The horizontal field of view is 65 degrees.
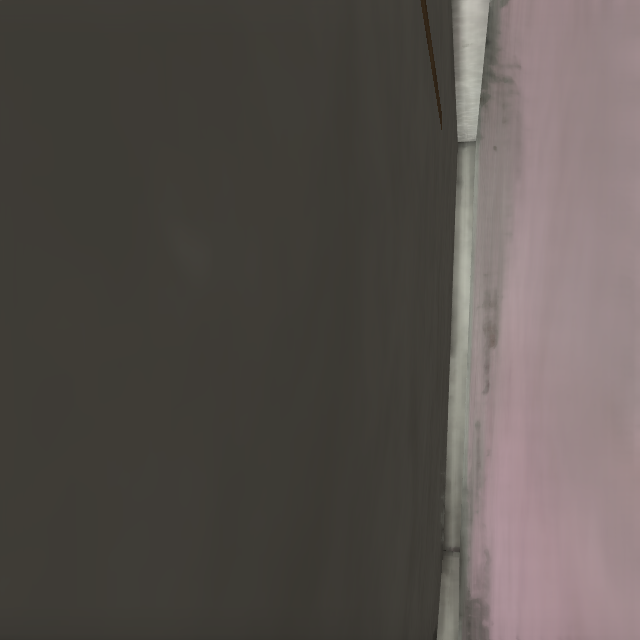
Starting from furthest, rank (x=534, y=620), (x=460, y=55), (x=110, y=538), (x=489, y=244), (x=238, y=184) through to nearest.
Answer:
(x=460, y=55), (x=489, y=244), (x=534, y=620), (x=238, y=184), (x=110, y=538)

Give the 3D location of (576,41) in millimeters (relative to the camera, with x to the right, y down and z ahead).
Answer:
(106, -115, 209)

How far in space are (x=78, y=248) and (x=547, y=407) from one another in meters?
0.23

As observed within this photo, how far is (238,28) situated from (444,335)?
1802 millimetres

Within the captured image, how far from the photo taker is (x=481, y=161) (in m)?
1.57

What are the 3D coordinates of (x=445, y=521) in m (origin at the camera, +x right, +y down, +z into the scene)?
(0.788, 1.265, 3.173)

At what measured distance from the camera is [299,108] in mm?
180

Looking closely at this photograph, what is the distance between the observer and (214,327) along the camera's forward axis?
124 mm

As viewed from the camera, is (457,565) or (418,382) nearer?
(418,382)

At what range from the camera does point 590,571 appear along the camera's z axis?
0.16 metres

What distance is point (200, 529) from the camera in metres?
0.12

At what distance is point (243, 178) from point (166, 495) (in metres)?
0.08

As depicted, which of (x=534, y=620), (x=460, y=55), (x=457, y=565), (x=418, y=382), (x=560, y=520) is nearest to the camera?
(x=560, y=520)

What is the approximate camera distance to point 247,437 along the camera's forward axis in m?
0.15

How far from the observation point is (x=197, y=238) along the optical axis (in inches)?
4.52

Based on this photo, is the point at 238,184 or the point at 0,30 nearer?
the point at 0,30

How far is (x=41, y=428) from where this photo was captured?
0.242 ft

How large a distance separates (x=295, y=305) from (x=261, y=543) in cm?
8.0

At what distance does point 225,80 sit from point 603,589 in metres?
0.17

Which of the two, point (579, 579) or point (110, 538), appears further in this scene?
point (579, 579)

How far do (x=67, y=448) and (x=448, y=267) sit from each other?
2.05m

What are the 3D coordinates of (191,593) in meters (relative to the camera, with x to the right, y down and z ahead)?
(-0.030, 0.064, 0.118)

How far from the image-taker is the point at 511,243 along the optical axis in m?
0.46
